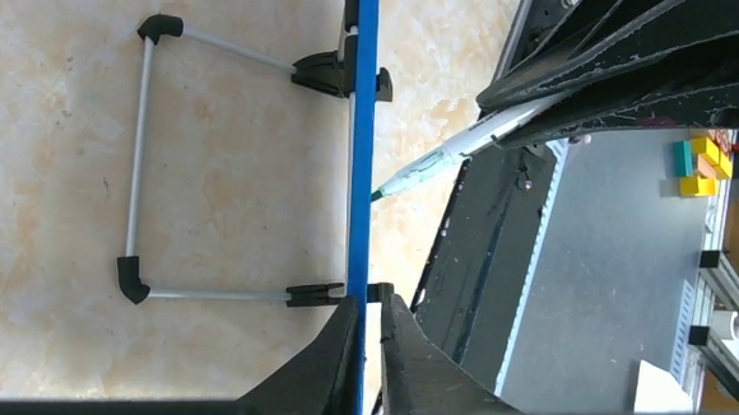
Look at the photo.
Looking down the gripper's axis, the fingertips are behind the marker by 8.0 centimetres.
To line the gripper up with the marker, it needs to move 5.0 centimetres right.
